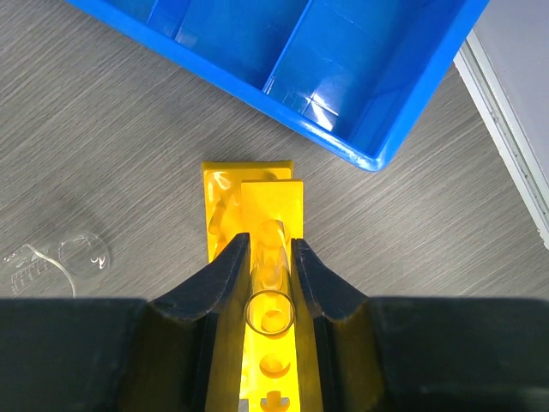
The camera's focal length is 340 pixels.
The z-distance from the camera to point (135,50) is 10.5 in.
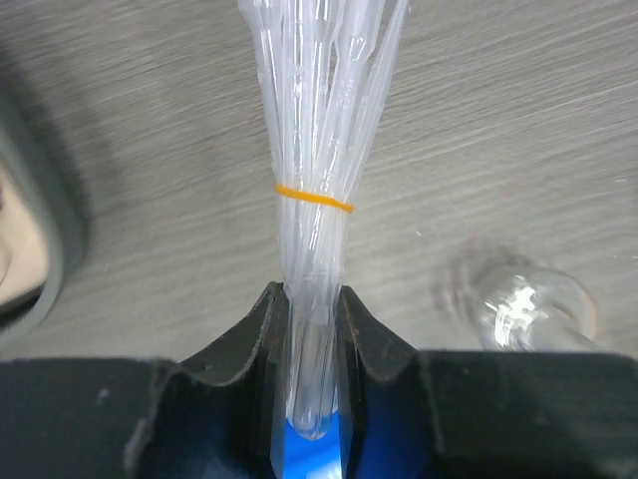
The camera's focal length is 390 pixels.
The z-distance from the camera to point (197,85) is 10.5 in.
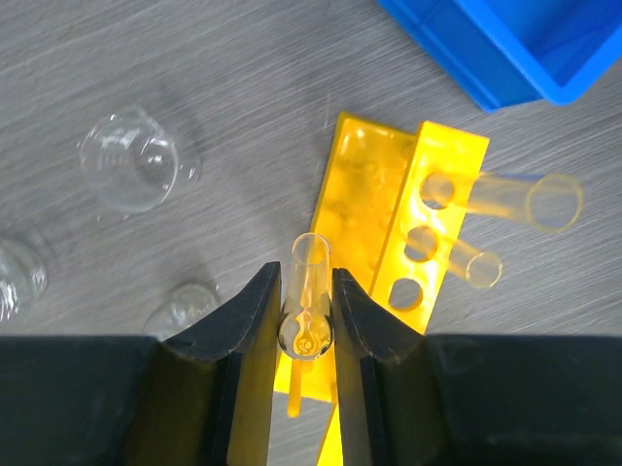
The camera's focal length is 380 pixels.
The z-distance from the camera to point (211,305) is 12.3 in.
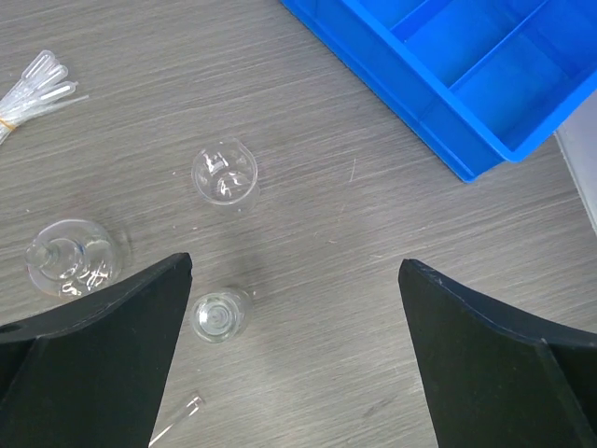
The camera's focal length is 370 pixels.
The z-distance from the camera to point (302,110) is 16.0 in.
